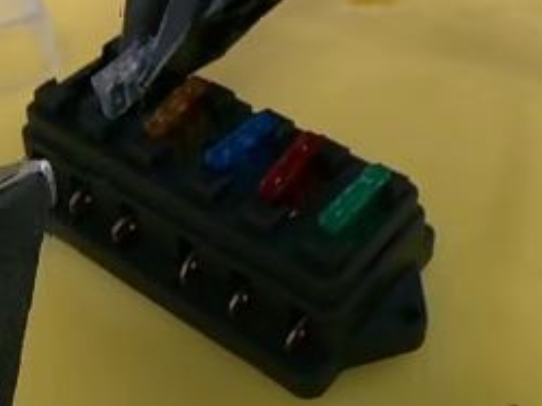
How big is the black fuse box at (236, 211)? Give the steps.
Actual span ≈ 10.1 cm
Edges: (43, 86), (423, 333)
Span in the image = √((423 - 43)² + (333 - 86)²) = 453 px
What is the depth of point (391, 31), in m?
0.27
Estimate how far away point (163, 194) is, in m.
0.18
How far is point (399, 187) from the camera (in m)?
0.17
